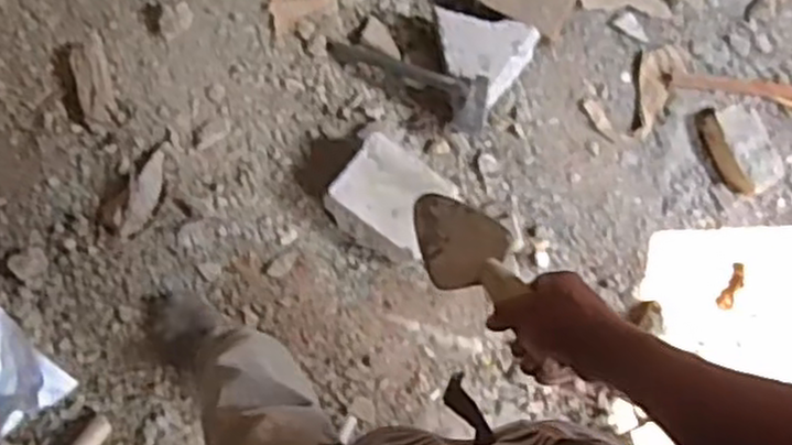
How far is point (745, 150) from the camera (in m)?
1.29
